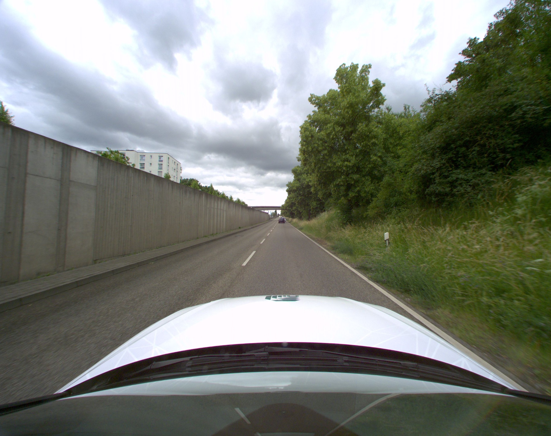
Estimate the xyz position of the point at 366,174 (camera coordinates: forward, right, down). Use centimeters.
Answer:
(1216, 512, -249)

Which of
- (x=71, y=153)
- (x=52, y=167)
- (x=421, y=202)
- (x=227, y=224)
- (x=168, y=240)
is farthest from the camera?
(x=227, y=224)

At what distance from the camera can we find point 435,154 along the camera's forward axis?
6.67 meters

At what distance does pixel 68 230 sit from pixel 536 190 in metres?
11.3

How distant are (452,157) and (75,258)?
1191cm

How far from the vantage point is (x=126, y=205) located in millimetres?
7602

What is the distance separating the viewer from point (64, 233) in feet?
17.9

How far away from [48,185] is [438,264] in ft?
30.0

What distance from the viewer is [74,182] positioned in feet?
18.9

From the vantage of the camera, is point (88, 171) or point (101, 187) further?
point (101, 187)

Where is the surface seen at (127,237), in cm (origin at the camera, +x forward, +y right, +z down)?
(772, -569, 77)

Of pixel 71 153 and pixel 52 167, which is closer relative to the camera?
pixel 52 167

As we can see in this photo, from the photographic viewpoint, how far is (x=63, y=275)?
5.13 metres

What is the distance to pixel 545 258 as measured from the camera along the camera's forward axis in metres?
2.75

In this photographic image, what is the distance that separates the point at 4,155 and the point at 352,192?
1265 centimetres

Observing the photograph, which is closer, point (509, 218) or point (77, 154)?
point (509, 218)

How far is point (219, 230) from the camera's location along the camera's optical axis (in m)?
19.3

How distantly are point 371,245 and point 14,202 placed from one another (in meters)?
9.09

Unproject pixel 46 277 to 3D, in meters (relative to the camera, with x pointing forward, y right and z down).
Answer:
(4.89, -5.54, 1.42)

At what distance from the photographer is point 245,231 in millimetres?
24610

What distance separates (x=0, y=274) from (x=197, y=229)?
32.4 ft

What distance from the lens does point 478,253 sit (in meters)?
4.09

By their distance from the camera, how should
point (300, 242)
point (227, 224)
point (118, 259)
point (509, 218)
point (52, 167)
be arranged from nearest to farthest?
point (509, 218)
point (52, 167)
point (118, 259)
point (300, 242)
point (227, 224)
